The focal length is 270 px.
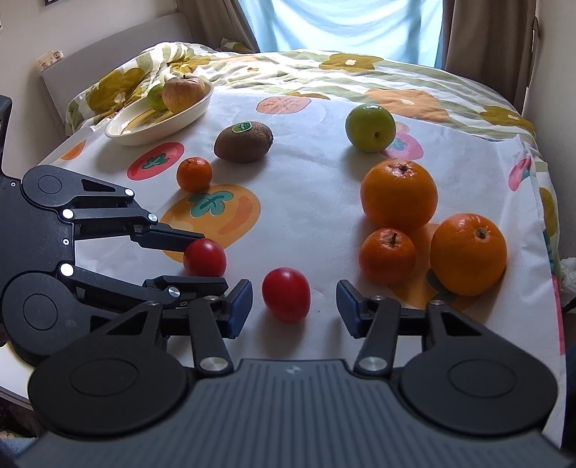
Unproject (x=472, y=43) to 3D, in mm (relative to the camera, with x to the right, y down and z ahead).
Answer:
(899, -916, 829)

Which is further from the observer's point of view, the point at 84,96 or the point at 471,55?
the point at 471,55

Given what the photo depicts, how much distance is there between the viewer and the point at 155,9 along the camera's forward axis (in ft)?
3.783

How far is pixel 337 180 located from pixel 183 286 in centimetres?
16.8

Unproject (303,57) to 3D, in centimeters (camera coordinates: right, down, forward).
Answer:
(7.3, -87.3, 113.5)

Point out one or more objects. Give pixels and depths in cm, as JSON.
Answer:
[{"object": "cream bowl", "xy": [158, 133], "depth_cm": 32.6}, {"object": "green apple", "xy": [370, 127], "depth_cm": 24.7}, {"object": "small mandarin", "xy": [194, 173], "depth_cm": 24.4}, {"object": "kiwi", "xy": [243, 142], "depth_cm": 26.1}]

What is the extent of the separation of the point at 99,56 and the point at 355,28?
1.456 m

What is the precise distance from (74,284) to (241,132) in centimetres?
21.3

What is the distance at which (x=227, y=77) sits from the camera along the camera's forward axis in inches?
41.57

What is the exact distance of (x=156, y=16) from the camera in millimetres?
1188

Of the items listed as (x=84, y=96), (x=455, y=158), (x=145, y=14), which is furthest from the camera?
(x=145, y=14)

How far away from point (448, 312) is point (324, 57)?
1.346 m

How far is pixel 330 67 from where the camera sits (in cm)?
102.0

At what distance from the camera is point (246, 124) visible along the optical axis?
0.266m

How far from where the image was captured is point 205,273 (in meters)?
0.177

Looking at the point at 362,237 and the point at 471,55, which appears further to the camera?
the point at 471,55

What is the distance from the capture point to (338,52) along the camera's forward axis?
1.127m

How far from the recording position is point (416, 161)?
0.259 m
